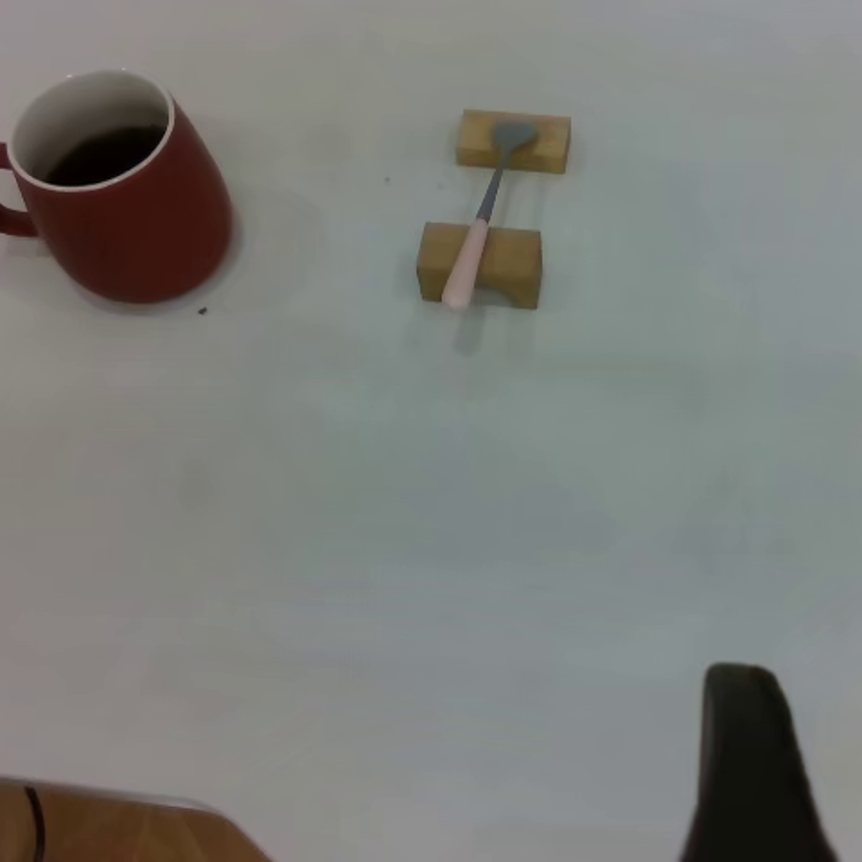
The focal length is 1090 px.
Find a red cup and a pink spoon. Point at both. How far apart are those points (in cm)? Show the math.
Red cup: pixel (131, 205), depth ≈ 51.5 cm
Pink spoon: pixel (476, 236), depth ≈ 54.4 cm
Gap in the image plane ≈ 15.9 cm
Depth gap = 54.4 - 51.5 = 2.9 cm
Straight-line distance = sqrt(gap in the image plane^2 + depth gap^2) = sqrt(15.9^2 + 2.9^2) = 16.2 cm
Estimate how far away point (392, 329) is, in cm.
56.3
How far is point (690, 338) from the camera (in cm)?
56.0
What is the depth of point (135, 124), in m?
0.562
